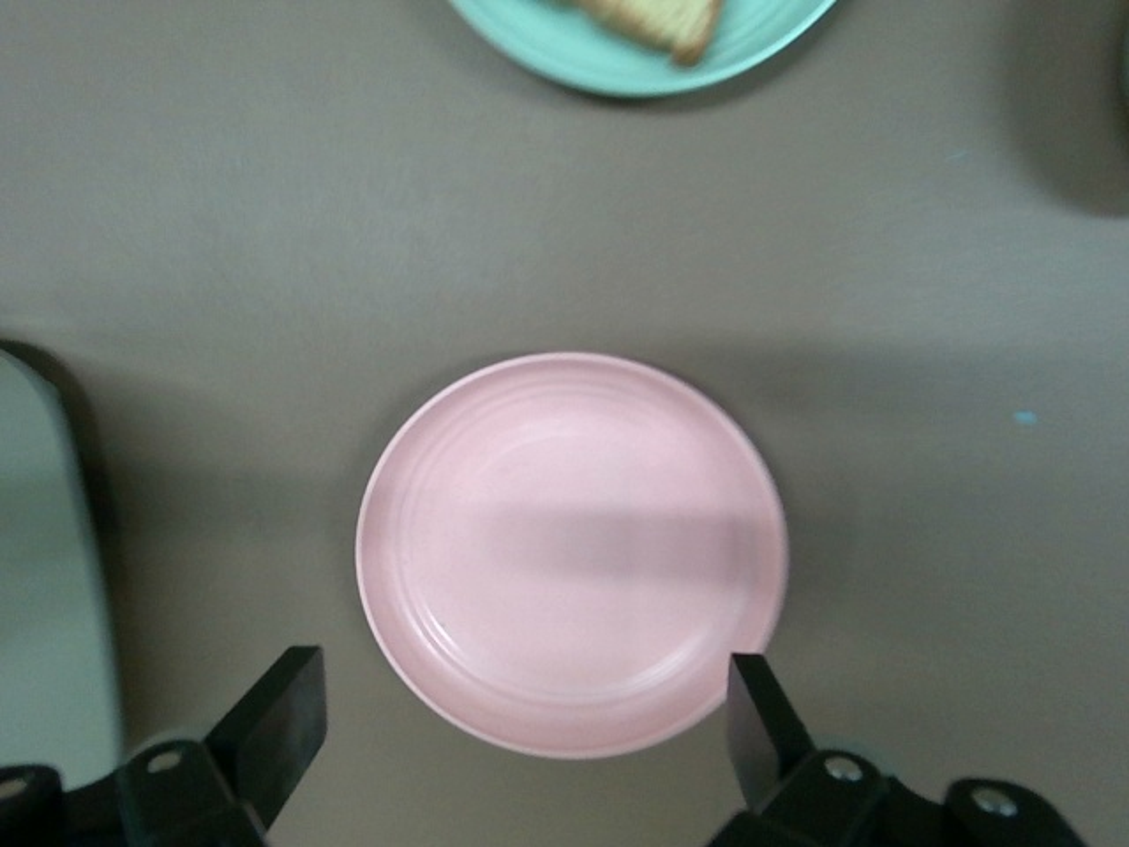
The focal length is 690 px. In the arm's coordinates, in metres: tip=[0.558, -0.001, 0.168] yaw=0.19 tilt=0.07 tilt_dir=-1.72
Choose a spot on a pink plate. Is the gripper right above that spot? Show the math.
Pink plate: at (572, 549)
Spot straight below the gripper: (557, 504)
Gap right in the image: about 0.007 m
Gap up in the image: about -0.023 m
Image right, in the arm's axes = (cos(yaw), sin(yaw)) = (cos(0.19), sin(0.19)) = (0.982, 0.189)
Image up, in the arm's axes = (-sin(yaw), cos(yaw)) = (-0.189, 0.982)
Move = gap right * image right + gap up * image up = 0.007 * (0.982, 0.189) + (-0.023) * (-0.189, 0.982) = (0.011, -0.021) m
Target = tip + move = (0.558, -0.001) + (0.011, -0.021) = (0.569, -0.022) m
Length of the move = sqrt(0.011^2 + (-0.021)^2) = 0.024 m
Lined up (within 0.02 m)? 0.024 >= 0.02, so no
